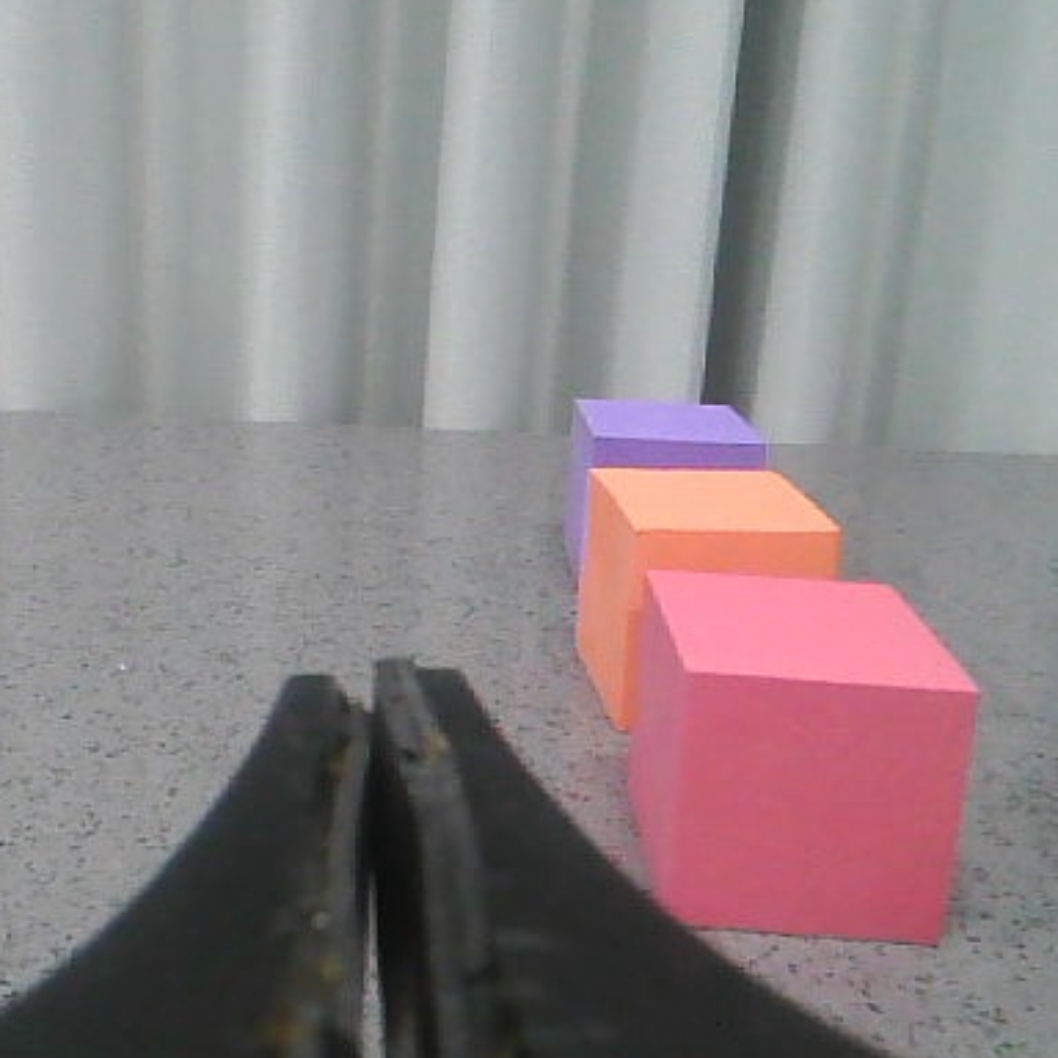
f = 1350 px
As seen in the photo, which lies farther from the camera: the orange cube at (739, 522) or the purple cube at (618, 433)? purple cube
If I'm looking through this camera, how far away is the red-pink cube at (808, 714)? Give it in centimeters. 28.4
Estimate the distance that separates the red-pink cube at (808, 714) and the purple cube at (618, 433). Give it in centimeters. 20.8
